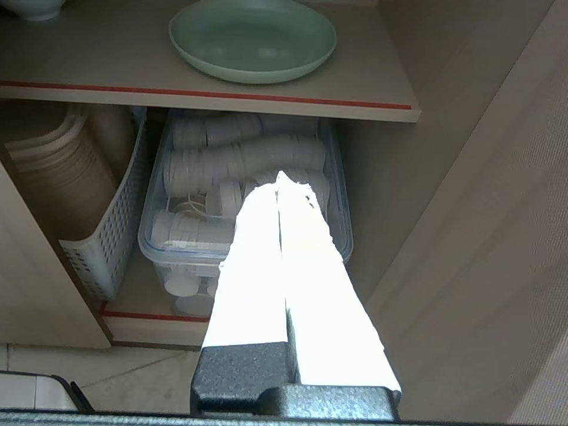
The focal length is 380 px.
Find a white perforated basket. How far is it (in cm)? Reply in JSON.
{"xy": [102, 254], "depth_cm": 61.2}
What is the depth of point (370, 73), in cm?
45.4
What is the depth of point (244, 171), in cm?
64.0
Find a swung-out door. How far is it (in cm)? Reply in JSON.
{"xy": [528, 236], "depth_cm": 25.8}
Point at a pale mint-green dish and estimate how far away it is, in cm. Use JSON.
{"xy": [252, 38], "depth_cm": 49.4}
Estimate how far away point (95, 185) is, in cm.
59.1
